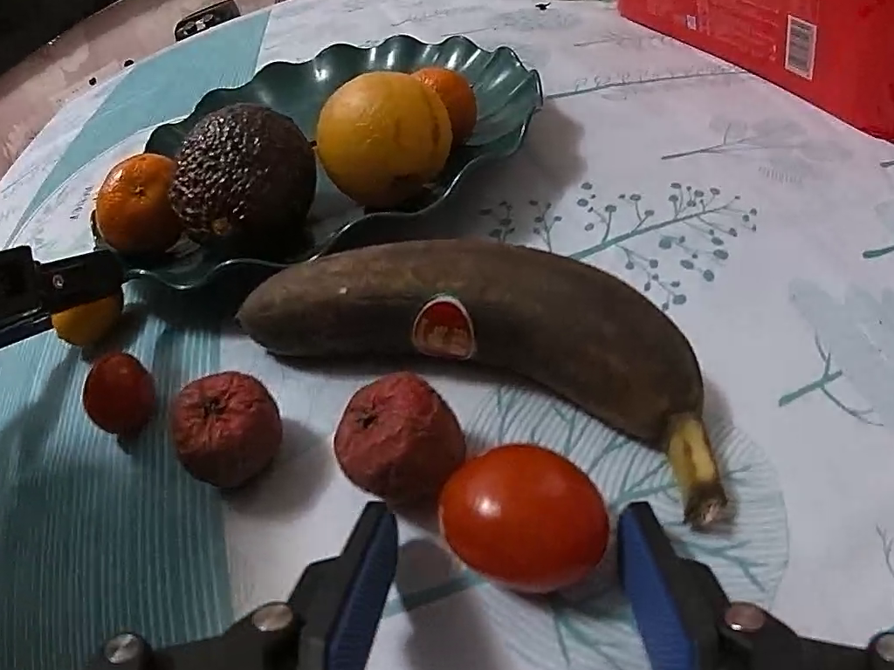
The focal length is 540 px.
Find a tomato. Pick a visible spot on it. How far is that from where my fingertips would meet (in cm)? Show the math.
Where the fingertips would meet: at (512, 522), depth ≈ 12.9 cm
Tomato: at (525, 515), depth ≈ 10.5 cm
Forward = object depth - fingertip depth = 10.5 - 12.9 = -2.4 cm
Right of the fingertips ≈ 0.2 cm
Down from the fingertips ≈ -0.8 cm
Distance = sqrt(forward^2 + right^2 + down^2) = sqrt((-2.4)^2 + 0.2^2 + (-0.8)^2) = 2.5 cm
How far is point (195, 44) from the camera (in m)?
0.54
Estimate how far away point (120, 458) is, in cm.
14.9
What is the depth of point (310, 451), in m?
0.15
